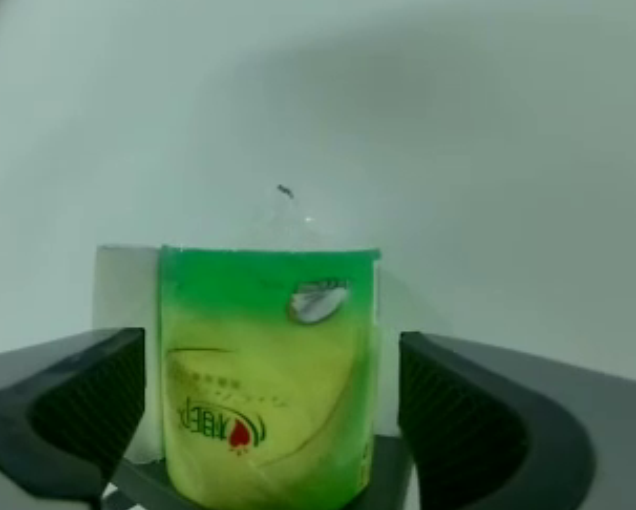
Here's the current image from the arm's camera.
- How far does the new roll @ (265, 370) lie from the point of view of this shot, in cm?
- Around 11.1 cm
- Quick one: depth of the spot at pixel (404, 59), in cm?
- Around 15.2 cm
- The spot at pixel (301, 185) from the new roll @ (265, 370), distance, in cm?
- Around 10.8 cm
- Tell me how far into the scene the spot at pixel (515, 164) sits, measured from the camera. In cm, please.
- Around 14.0 cm
